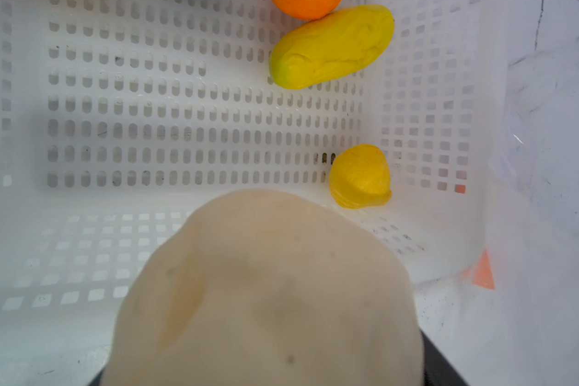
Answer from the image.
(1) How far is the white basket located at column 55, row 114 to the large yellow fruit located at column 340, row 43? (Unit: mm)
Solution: 204 millimetres
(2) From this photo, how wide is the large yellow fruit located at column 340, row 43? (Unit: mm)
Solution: 44 millimetres
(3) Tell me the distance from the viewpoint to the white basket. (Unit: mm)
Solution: 206 millimetres
